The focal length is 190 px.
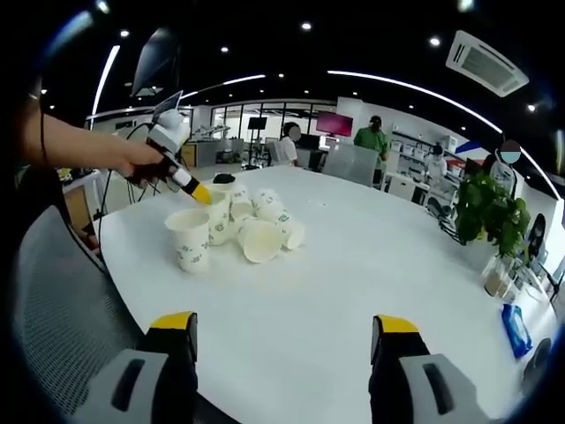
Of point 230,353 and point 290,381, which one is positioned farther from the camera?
point 230,353

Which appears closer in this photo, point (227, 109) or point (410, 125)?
point (410, 125)

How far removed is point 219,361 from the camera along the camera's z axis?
153 mm

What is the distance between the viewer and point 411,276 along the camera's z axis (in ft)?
1.04

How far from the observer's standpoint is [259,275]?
11.45 inches

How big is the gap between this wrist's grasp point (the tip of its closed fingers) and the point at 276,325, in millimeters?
107

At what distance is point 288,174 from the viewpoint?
103.2 centimetres

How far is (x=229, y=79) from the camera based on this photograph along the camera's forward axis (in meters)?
3.46

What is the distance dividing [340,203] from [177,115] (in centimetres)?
59.9

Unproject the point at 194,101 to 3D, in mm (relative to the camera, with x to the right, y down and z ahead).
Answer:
(-2834, -4053, 4448)

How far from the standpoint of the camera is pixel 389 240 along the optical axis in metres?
0.45

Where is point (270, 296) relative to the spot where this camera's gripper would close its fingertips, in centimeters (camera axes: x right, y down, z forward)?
(-2.9, 4.3, 12.5)

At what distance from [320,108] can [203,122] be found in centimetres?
366.1

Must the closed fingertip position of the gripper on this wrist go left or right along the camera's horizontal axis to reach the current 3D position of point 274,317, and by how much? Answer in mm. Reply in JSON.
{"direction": "left", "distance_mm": 22}

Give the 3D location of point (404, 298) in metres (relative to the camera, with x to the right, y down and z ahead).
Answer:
(0.215, 0.125, 0.261)

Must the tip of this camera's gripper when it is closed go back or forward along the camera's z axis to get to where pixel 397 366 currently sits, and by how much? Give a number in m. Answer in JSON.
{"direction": "back", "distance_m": 0.079}

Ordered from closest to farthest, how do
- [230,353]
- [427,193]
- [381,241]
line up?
[230,353], [381,241], [427,193]

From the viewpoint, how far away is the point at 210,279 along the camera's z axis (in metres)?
0.26

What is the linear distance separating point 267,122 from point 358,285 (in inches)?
227.34

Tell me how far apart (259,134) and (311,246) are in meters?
5.02

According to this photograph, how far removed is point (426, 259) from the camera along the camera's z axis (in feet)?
1.25

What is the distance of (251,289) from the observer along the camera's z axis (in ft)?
0.86

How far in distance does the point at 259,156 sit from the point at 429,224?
4.79m

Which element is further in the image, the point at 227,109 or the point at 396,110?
the point at 227,109

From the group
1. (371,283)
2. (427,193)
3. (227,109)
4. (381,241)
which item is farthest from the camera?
(227,109)

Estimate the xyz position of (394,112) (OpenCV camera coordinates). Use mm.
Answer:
(3063, -3171, 3725)

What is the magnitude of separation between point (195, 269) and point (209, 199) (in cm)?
13.8
